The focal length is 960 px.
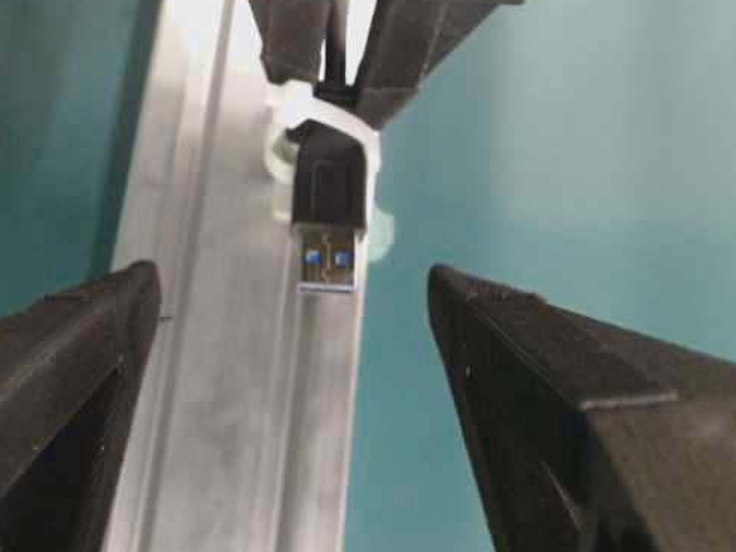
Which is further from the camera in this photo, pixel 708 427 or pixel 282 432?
pixel 282 432

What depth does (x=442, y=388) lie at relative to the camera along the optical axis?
251 mm

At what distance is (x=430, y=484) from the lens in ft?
0.80

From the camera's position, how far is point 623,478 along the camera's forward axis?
78 mm

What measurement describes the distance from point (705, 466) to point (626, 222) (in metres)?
0.20

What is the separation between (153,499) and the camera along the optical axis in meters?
0.21

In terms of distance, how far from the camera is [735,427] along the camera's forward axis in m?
0.08

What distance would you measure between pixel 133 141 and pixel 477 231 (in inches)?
3.81

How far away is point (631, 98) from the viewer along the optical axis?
287 mm

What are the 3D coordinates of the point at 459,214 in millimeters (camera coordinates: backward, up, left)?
(-266, 17, -25)

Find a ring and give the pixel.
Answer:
[349, 121]

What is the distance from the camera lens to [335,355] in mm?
224

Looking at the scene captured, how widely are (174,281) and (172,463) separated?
4.2 centimetres

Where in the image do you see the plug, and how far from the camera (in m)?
(328, 216), 0.198 m

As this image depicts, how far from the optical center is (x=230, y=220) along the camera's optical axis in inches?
9.13

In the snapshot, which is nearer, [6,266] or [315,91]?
[315,91]

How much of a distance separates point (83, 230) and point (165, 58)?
4.9 centimetres

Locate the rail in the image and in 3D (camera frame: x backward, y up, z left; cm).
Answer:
[240, 380], at (-22.0, -2.4, 2.9)

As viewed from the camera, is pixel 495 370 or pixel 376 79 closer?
pixel 495 370

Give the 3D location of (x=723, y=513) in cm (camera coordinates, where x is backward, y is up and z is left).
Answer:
(-7.4, -1.8, -2.7)
